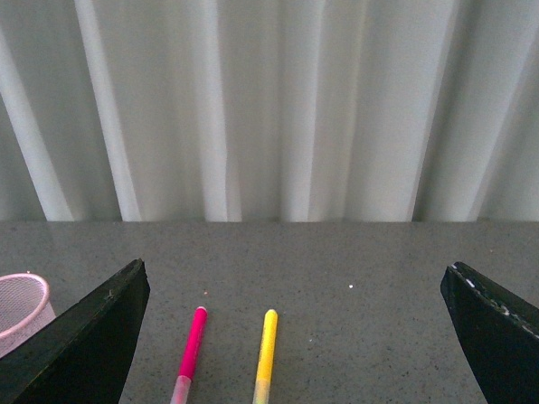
fingertip line-up move for the cup near (6,314) (inches; positive means right and down):
-11, 9
the pink pen near (189,354) sideways distance from gripper (inches; positive means right):
-3
fingers-to-pink pen near (189,354) vertical offset, tool frame (inches; positive means down):
11
forward reach from the fingertips to the pink pen near (189,354) (inches):
7
